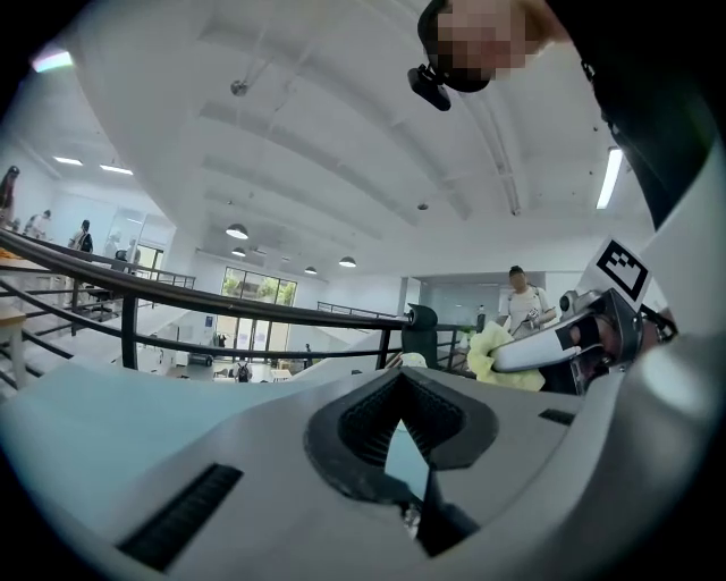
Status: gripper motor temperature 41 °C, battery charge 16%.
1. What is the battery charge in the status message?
The battery charge is 16%.
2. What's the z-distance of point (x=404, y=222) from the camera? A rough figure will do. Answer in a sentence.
The camera is separated from point (x=404, y=222) by 485 centimeters.
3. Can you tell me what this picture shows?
A fisheye view from a gripper shows a bright indoor space with dark railings, people, a soft yellow item near another robotic device, and tall windows in the background.
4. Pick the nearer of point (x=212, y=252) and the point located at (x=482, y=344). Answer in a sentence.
Comparing point (x=212, y=252) with the point located at (x=482, y=344), the nearer to the camera is the point located at (x=482, y=344).
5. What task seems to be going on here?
Possibly handling a soft yellow item
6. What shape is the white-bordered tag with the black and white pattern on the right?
Roughly square
